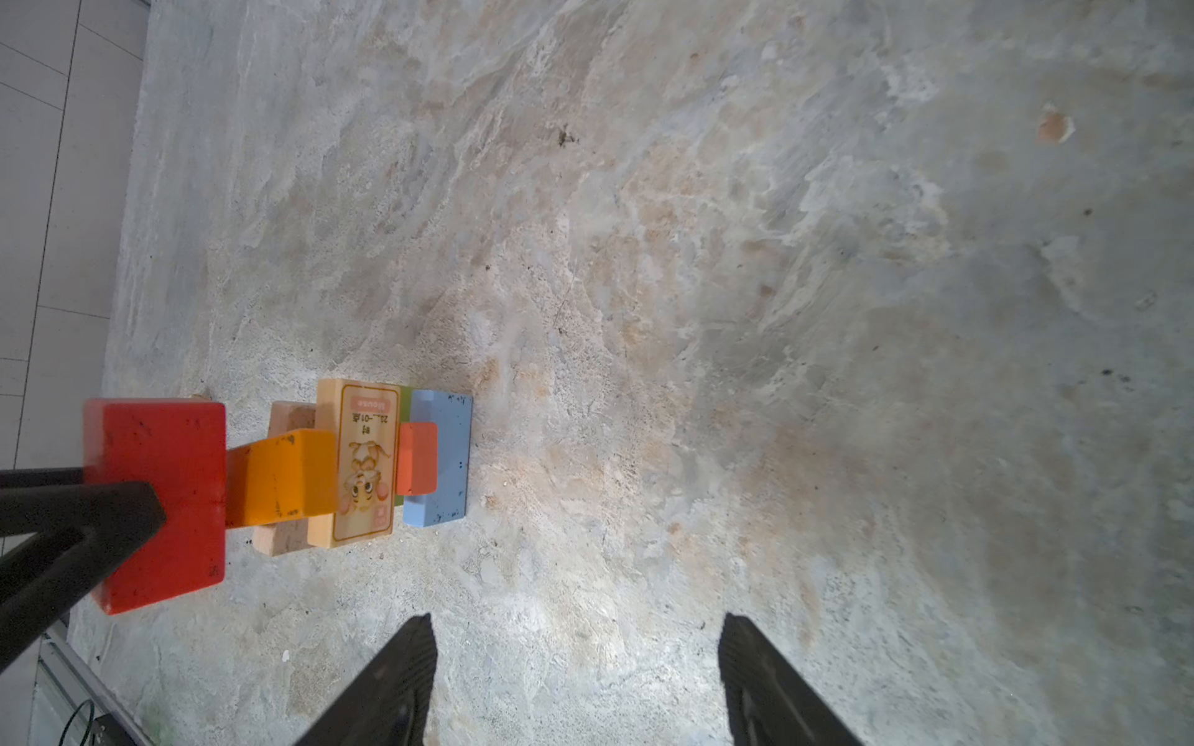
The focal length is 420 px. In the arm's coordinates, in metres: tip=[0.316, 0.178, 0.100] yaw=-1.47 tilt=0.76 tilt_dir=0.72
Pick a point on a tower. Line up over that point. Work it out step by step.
Tower: pixel (361, 465)
Going straight down, the gripper lands at: (673, 562)
Error right in the image ≈ -0.105 m
Error up in the image ≈ 0.037 m
Image right, in the arm's axes = (cos(yaw), sin(yaw)) = (cos(-1.47), sin(-1.47)) = (0.101, -0.995)
Image up, in the arm's axes = (-sin(yaw), cos(yaw)) = (0.995, 0.101)
Move = error right * image right + error up * image up = -0.105 * (0.101, -0.995) + 0.037 * (0.995, 0.101) = (0.026, 0.108) m
Target = tip + move = (0.316, 0.178) + (0.026, 0.108) = (0.342, 0.286) m
Length of the move = sqrt(0.026^2 + 0.108^2) = 0.111 m
Already lined up (within 0.02 m)? 0.111 >= 0.02, so no
